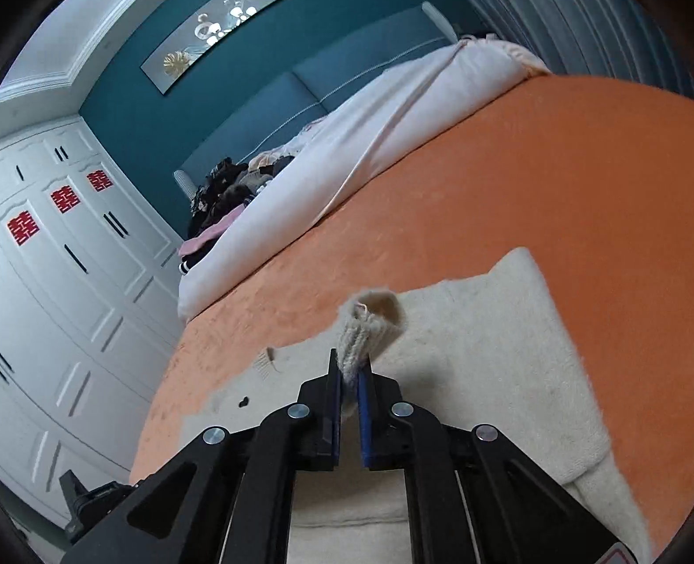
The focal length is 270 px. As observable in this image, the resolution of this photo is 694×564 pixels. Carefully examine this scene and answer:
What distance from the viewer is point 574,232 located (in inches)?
8.07

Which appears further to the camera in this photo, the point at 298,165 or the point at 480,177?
the point at 298,165

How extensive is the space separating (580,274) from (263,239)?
0.72 m

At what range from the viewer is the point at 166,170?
1.53m

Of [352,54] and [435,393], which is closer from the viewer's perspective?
[435,393]

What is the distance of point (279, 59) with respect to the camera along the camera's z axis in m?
1.22

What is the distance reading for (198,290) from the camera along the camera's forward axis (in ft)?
2.64

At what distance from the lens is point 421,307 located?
261mm

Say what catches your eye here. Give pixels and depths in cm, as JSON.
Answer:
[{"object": "cream knitted wool sweater", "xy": [488, 347], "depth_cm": 18.8}, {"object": "plush orange bedspread", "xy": [545, 178], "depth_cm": 28.7}]

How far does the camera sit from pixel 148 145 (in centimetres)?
142.9

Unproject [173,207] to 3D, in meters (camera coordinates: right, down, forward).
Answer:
(-1.297, -0.563, 1.695)

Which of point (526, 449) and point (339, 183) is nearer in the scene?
point (526, 449)

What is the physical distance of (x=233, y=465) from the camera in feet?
0.20

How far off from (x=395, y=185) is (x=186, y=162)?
5.221 feet

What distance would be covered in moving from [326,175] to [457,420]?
0.67m

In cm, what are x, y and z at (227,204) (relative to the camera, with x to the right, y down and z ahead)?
(-48.3, -31.4, 100.2)

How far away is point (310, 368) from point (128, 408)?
1276 mm

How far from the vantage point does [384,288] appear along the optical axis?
0.34 metres
